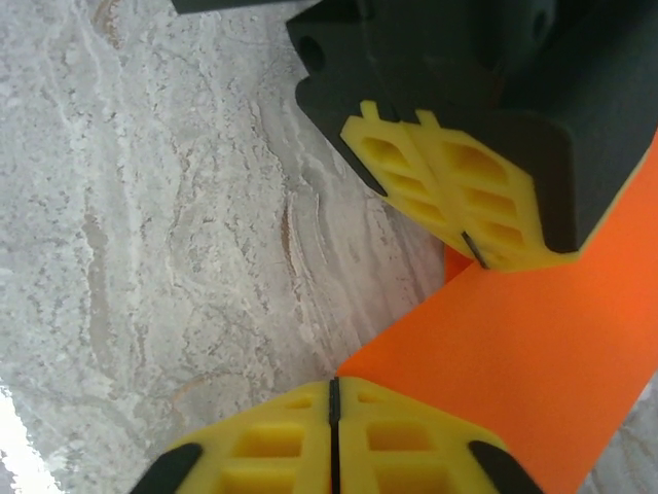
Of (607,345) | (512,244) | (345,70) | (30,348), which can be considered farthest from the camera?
(607,345)

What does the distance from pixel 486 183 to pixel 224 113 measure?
0.099m

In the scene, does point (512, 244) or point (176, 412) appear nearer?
point (512, 244)

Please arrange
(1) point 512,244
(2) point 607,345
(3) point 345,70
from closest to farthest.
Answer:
(3) point 345,70
(1) point 512,244
(2) point 607,345

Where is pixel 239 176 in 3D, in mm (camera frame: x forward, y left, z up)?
(132, 30, 23)

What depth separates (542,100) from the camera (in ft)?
0.152

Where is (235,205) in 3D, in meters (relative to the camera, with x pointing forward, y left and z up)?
(0.130, 0.031, 0.014)

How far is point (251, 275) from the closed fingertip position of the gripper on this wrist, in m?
0.050

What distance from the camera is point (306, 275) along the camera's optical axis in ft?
0.430

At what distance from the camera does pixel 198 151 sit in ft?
0.429

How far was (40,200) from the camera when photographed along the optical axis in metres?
0.116

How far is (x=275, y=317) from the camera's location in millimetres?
125

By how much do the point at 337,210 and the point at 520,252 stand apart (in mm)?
66

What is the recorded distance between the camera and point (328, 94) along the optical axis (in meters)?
0.075

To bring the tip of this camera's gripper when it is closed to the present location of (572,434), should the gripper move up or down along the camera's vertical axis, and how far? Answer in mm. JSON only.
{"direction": "down", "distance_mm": 23}

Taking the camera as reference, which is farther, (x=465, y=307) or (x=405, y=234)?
(x=405, y=234)

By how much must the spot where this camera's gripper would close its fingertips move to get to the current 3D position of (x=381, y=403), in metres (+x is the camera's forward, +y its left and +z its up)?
(-0.017, -0.009, 0.005)

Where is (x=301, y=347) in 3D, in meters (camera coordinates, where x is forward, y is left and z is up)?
(0.126, 0.009, -0.031)

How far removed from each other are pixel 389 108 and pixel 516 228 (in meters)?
0.034

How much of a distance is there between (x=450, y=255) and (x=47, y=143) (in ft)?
0.442

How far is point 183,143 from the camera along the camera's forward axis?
13.0 centimetres

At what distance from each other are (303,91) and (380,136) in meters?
0.019

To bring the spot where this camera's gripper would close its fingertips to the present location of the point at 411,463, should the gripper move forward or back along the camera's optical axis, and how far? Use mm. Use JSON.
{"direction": "back", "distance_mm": 35}

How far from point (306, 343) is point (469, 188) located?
7.4 centimetres

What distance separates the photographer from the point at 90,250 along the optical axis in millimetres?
116

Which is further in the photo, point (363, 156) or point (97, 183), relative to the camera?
point (97, 183)

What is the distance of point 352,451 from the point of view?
0.061 meters
